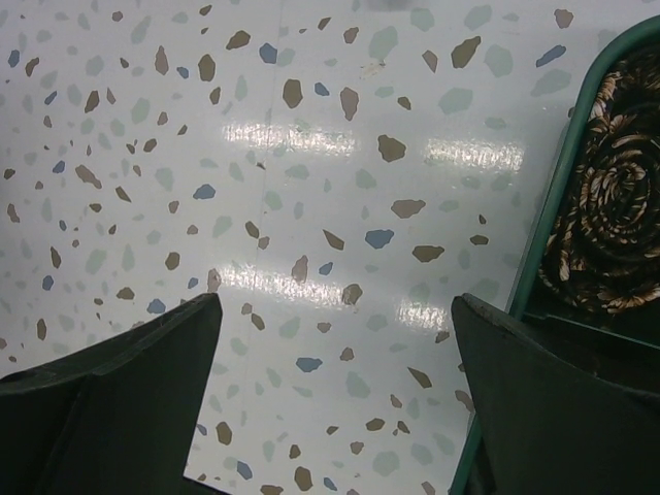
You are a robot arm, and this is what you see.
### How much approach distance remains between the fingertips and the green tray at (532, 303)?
0.9 centimetres forward.

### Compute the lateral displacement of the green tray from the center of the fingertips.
8.1 centimetres right, more or less.

